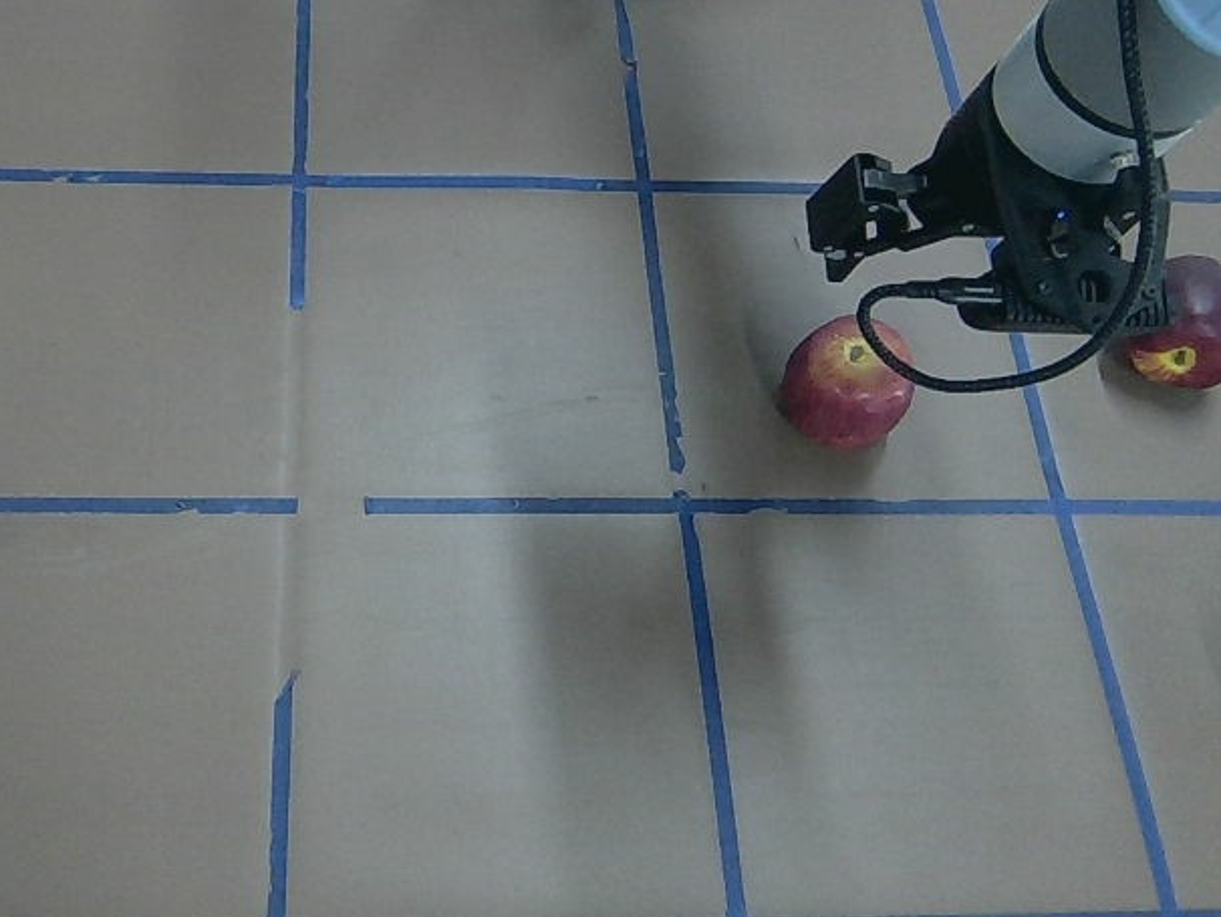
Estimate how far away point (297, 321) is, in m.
0.91
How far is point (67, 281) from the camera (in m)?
0.93
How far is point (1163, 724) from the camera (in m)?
0.81
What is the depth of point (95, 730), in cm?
78.2
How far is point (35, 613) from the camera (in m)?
0.81
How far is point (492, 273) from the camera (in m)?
0.94
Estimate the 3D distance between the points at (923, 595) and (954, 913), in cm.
17.7
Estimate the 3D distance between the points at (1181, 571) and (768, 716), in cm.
28.4
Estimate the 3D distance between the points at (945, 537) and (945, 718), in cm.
11.3
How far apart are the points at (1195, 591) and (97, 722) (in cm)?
66.1
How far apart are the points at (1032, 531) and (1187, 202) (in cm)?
29.8
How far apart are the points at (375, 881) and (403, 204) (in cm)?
43.5
